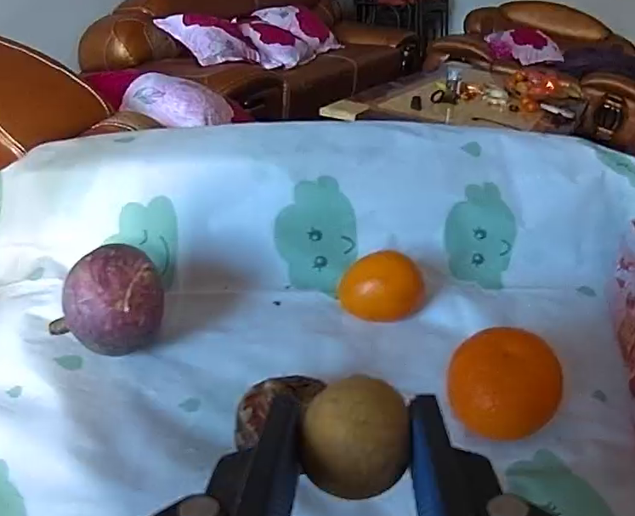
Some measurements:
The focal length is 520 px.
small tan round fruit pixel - x=354, y=435
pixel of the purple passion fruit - x=111, y=299
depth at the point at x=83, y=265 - 21 centimeters
